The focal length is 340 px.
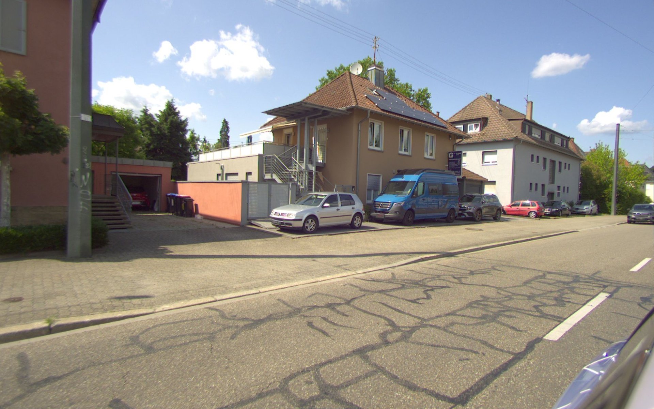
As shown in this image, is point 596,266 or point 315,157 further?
point 315,157

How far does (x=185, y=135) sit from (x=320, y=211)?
56.4 metres

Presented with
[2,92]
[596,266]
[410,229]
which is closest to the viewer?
[2,92]

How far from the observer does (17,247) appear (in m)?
6.54

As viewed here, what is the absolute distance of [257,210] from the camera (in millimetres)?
14138

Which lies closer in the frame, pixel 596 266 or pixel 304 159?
pixel 596 266

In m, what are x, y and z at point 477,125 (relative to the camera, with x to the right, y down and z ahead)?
(15.46, -7.25, 33.88)

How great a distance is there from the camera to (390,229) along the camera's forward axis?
46.1ft

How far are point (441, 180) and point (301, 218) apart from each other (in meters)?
9.41

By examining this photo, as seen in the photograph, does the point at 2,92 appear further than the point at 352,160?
No

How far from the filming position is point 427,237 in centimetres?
1228

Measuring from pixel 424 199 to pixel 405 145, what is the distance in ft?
16.9

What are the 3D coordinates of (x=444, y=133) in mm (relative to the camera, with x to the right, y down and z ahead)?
(8235, -4413, 22967)

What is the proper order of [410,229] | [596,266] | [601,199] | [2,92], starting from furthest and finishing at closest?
[601,199]
[410,229]
[596,266]
[2,92]

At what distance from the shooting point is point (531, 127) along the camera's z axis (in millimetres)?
34094

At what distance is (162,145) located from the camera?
165ft

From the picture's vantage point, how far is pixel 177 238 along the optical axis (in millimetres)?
9966

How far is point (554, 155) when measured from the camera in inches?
1460

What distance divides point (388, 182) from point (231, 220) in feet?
27.0

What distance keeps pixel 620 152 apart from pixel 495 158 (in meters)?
21.3

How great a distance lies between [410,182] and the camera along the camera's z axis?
742 inches

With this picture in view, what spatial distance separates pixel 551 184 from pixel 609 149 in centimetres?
1616

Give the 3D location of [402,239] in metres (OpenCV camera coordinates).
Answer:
(2.70, 1.25, 11.40)
